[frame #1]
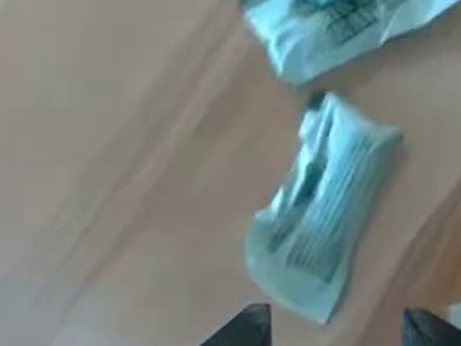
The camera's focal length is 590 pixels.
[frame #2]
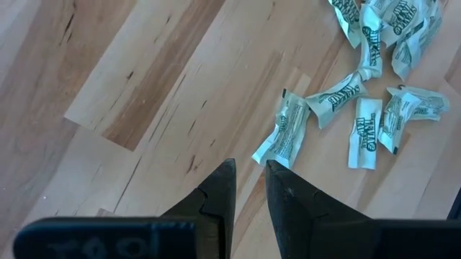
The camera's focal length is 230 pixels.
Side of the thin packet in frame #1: right.
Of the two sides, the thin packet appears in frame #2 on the right.
